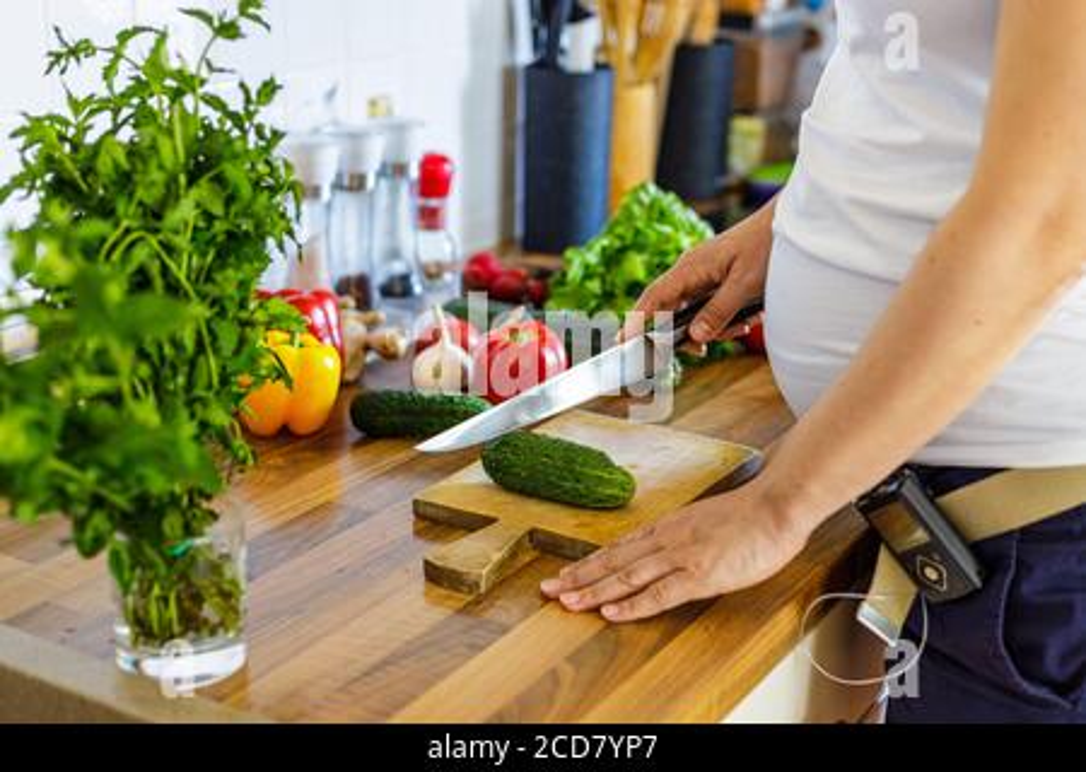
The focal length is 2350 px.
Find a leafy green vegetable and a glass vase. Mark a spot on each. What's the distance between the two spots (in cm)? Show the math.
Leafy green vegetable: at (628, 252), depth: about 228.6 cm
Glass vase: at (187, 609), depth: about 156.4 cm
Offset in the image plane: about 42.4 cm
Depth offset = 228.6 - 156.4 = 72.2 cm
Total distance = sqrt(offset in the image plane^2 + depth offset^2) = sqrt(42.4^2 + 72.2^2) = 83.7 cm
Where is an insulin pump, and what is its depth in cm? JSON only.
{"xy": [923, 539], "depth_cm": 169.2}
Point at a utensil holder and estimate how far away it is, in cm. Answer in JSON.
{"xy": [565, 158], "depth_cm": 257.3}
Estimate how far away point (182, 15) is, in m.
2.090
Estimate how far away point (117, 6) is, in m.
2.033
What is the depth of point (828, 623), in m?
1.778
